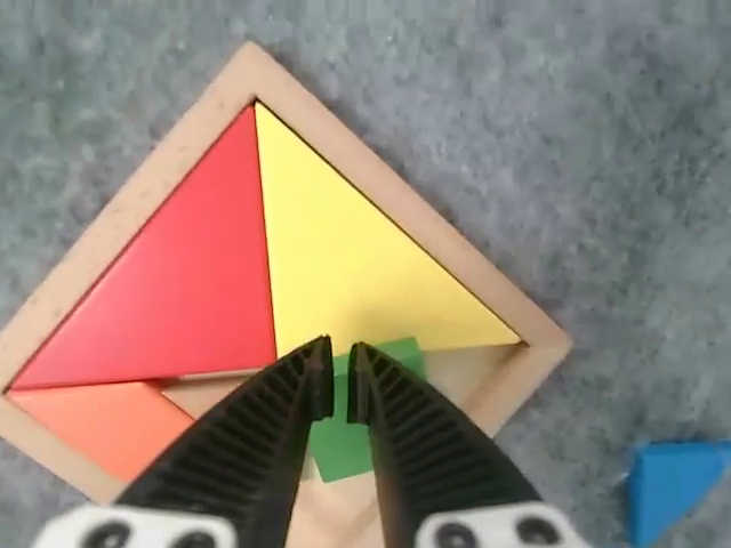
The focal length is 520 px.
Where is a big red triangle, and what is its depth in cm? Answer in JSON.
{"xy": [181, 305], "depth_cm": 14.6}
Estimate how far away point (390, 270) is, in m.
0.150
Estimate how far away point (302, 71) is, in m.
0.146
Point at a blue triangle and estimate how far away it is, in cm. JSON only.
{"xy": [674, 474], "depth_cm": 16.6}
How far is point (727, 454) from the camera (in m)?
0.166
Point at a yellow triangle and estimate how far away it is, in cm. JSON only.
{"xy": [354, 280], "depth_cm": 15.0}
